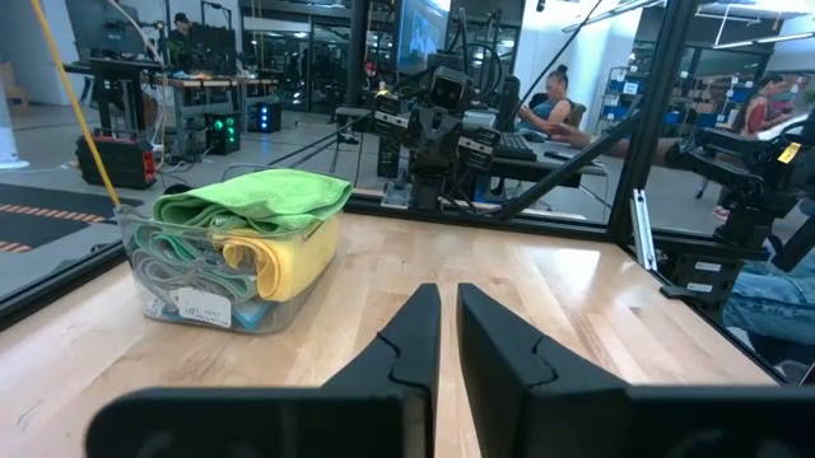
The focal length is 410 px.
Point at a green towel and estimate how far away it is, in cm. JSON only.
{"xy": [236, 199], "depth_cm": 37.3}
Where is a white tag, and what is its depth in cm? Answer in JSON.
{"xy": [205, 307], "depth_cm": 38.5}
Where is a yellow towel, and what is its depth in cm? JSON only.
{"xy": [293, 258], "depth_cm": 38.6}
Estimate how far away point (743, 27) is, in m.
3.785
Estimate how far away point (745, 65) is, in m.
3.775
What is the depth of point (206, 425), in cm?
3.5
